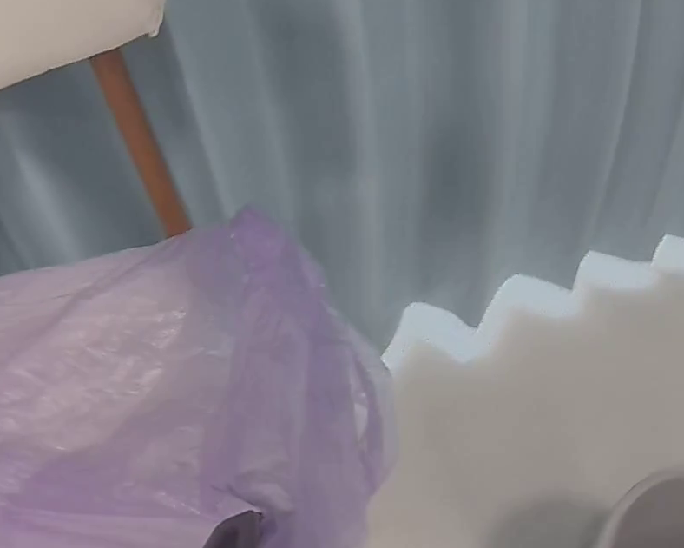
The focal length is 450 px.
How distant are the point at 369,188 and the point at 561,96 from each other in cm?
35.4

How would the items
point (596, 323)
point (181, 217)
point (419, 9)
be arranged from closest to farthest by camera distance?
point (181, 217) → point (419, 9) → point (596, 323)

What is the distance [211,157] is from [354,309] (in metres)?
0.344

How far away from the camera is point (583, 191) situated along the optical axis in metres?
0.728

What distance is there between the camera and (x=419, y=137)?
620mm

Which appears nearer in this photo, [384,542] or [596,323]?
[384,542]

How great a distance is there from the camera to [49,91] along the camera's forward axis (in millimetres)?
370

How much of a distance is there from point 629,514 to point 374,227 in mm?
436

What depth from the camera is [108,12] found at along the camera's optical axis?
0.233 meters

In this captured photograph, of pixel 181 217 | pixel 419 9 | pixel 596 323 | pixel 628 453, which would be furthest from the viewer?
pixel 596 323

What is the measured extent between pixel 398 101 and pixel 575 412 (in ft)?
1.816

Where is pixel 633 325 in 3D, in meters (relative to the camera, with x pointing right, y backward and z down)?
(0.568, -0.811, 0.093)

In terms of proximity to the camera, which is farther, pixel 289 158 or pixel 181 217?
pixel 289 158

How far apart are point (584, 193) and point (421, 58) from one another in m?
0.382

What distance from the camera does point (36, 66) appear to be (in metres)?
0.266

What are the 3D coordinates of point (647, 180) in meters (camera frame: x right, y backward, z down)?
(0.581, -0.777, -0.175)

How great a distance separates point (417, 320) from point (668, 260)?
0.615 m

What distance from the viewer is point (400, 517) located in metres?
0.593

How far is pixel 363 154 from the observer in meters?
0.524

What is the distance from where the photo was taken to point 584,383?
0.731m

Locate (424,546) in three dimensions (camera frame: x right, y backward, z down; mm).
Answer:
(124, -558, 367)

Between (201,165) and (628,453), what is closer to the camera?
(201,165)

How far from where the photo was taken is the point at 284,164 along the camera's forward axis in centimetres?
55.9
